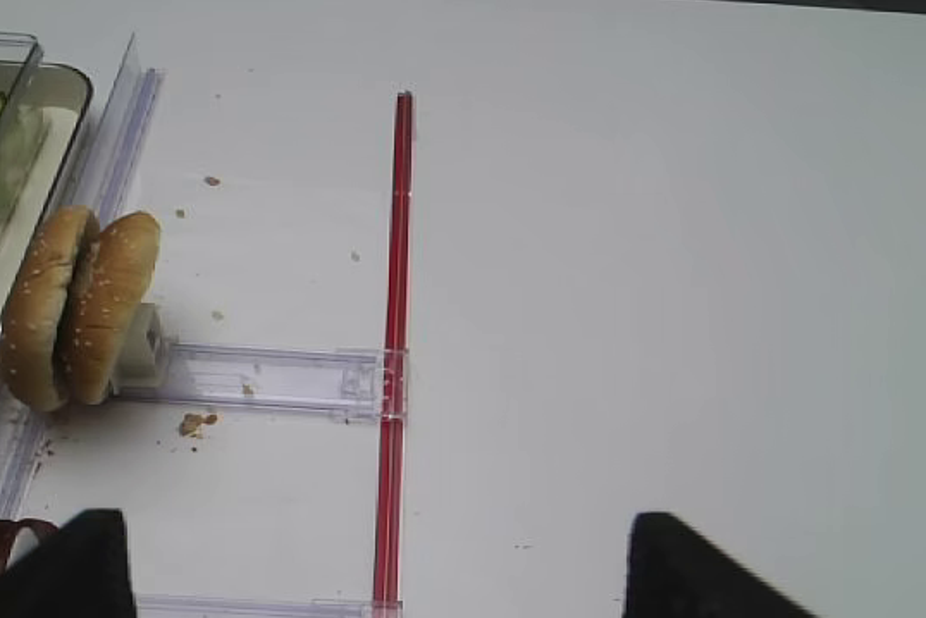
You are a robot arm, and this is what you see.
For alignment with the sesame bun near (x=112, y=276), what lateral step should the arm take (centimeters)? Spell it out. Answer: eleven centimetres left
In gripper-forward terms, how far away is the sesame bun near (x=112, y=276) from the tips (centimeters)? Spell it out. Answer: twenty-three centimetres
